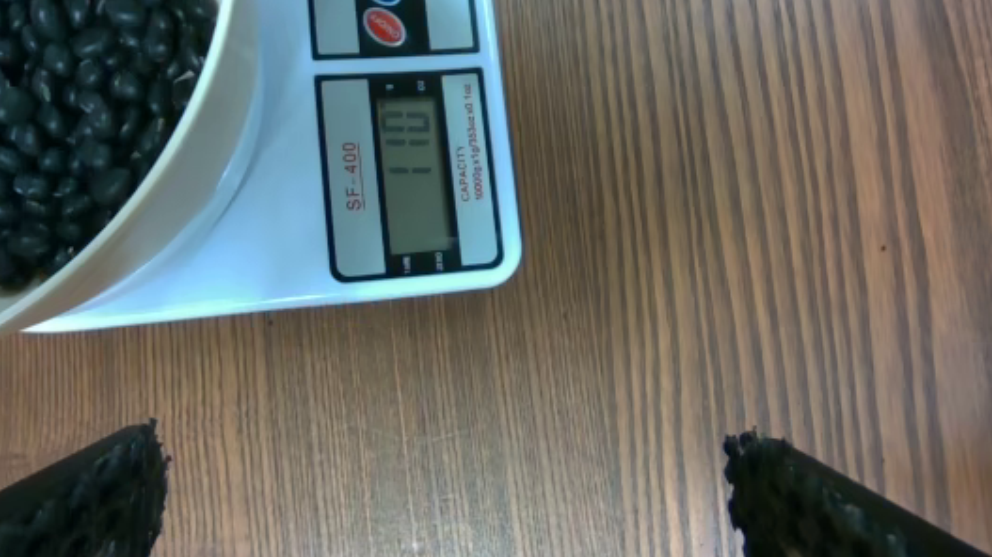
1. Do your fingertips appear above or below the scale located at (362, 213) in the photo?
In the photo, the fingertips are below the scale located at (362, 213).
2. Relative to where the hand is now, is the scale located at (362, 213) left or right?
From what I can see, left.
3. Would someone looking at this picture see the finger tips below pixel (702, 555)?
No.
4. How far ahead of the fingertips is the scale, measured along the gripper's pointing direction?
About 112 mm along the axis.
